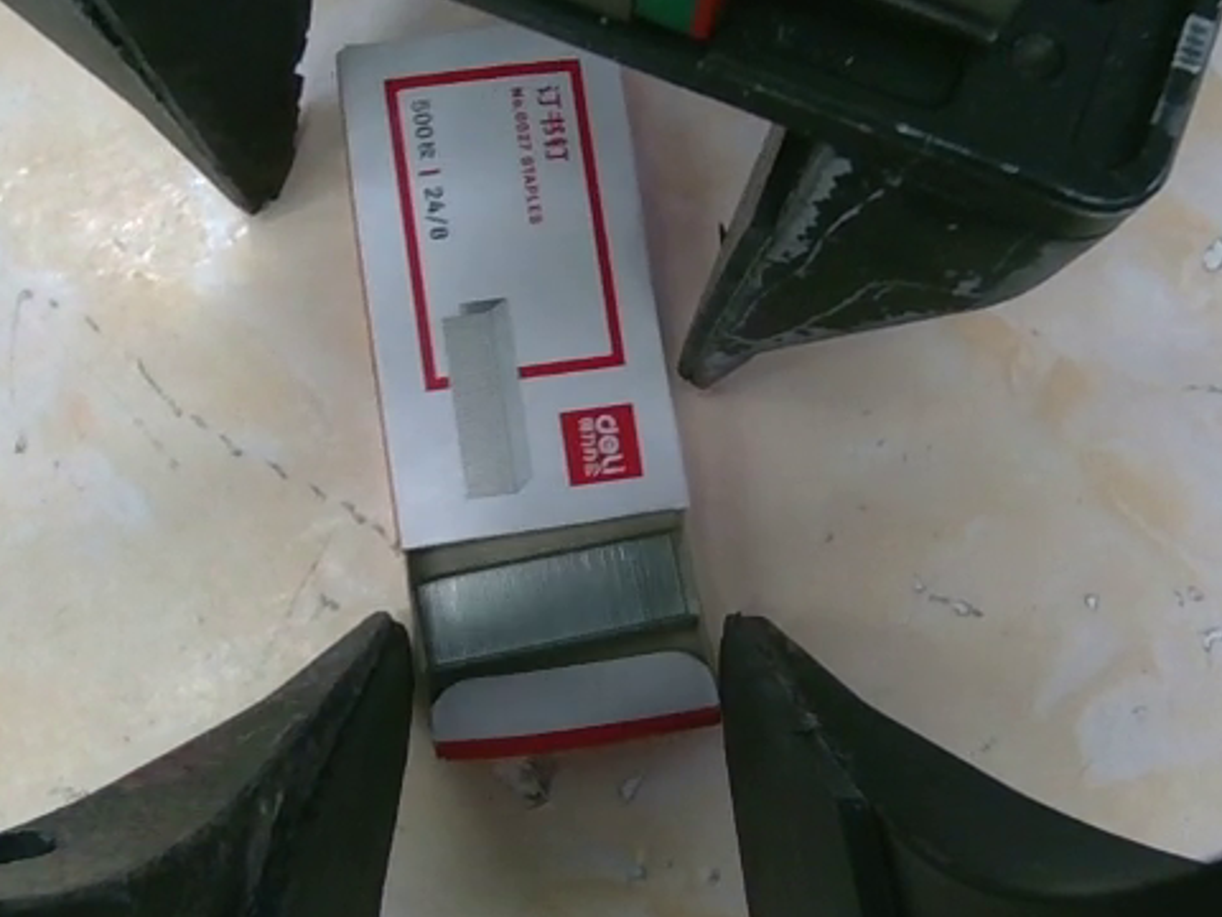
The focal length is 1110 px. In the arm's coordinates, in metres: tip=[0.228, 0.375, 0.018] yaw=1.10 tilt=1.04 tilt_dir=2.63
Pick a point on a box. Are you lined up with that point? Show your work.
Box: at (512, 312)
Going straight down, the gripper lands at: (569, 638)
Error right in the image ≈ -0.008 m
Error up in the image ≈ 0.042 m
Image right, in the arm's axes = (cos(yaw), sin(yaw)) = (cos(1.10), sin(1.10)) = (0.454, 0.891)
Image up, in the arm's axes = (-sin(yaw), cos(yaw)) = (-0.891, 0.454)
Move = error right × image right + error up × image up = -0.008 × (0.454, 0.891) + 0.042 × (-0.891, 0.454) = (-0.041, 0.012) m
Goal = tip + move = (0.228, 0.375) + (-0.041, 0.012) = (0.187, 0.387) m
Distance to move = √((-0.041)² + 0.012²) = 0.043 m
Lined up (within 0.02 m)? 0.043 ≥ 0.02, so no
